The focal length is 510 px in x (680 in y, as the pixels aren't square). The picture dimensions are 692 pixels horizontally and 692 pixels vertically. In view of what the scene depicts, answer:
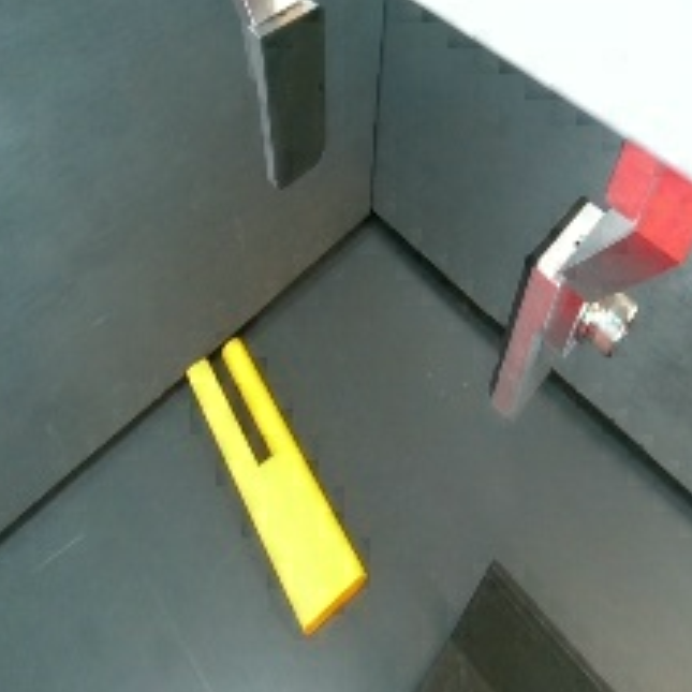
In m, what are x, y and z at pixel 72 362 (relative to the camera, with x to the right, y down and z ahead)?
(-0.166, 0.007, 0.308)

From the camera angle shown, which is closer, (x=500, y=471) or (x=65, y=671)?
(x=65, y=671)

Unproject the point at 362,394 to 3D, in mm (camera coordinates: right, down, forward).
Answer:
(11, 25, 341)

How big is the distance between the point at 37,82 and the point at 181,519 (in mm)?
208

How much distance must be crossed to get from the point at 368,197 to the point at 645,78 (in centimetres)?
35.4

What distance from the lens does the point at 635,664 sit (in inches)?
10.08

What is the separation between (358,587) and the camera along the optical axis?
276 millimetres

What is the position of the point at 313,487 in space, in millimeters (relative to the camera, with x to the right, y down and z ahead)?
(-19, 62, 294)

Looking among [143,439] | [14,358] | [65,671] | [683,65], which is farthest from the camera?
[143,439]

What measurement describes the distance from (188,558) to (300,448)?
82 millimetres

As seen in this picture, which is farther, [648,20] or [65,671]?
[65,671]

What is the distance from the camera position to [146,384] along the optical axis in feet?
1.081

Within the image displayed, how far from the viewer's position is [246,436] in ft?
1.070

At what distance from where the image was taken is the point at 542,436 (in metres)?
0.322

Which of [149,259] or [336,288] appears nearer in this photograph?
[149,259]

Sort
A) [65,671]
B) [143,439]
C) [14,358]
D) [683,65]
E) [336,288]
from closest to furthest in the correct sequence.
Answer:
[683,65], [65,671], [14,358], [143,439], [336,288]

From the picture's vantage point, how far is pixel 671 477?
1.002 ft

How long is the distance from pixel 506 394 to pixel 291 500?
0.599 feet

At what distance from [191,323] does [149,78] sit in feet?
0.392

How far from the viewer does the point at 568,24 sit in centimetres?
6.8

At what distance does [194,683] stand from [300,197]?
0.824ft

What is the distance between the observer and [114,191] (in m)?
0.317

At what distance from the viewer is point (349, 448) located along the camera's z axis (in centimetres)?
32.1
